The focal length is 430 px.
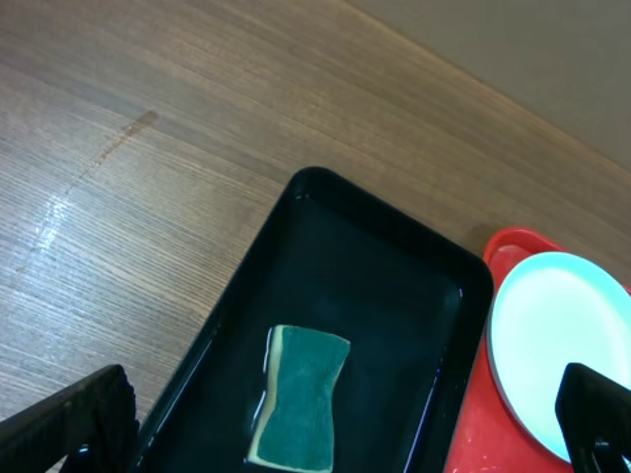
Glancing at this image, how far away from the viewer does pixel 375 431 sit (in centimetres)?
31.2

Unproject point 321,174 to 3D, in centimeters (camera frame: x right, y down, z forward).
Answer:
(0.5, -4.9, 33.7)

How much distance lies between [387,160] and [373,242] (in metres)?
0.090

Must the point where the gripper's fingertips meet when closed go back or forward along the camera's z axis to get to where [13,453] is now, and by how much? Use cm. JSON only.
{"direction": "back", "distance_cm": 2.8}

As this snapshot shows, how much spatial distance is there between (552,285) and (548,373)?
0.278 feet

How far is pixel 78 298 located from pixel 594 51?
0.508 m

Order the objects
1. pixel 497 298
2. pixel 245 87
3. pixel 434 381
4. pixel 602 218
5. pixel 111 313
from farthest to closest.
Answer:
pixel 602 218 → pixel 245 87 → pixel 497 298 → pixel 434 381 → pixel 111 313

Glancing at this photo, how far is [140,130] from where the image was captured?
0.357 m

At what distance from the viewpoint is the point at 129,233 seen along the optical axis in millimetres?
324

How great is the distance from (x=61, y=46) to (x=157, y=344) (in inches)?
10.35

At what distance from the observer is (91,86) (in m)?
0.361

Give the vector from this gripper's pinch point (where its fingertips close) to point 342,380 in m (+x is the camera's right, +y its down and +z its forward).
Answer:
(0.015, 0.074, 0.224)

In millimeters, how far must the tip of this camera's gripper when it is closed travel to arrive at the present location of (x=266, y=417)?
206

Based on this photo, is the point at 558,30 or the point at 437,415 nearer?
the point at 437,415

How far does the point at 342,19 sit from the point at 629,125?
0.343m

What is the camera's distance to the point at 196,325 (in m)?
0.312

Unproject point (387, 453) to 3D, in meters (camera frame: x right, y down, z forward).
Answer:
(0.053, 0.159, 0.307)

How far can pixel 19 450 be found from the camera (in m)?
0.067

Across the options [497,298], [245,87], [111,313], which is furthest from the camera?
[245,87]

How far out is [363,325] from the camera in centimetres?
33.9

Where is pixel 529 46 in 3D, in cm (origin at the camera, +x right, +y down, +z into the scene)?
(22.5, -20.0, 43.1)

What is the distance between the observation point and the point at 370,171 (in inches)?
15.72

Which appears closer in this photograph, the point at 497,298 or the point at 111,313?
the point at 111,313

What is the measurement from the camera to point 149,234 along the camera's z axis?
12.91 inches

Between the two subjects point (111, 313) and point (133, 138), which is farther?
point (133, 138)

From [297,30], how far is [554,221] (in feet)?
1.099

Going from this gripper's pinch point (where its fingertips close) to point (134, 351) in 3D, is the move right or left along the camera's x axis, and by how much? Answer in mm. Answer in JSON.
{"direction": "left", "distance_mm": 127}
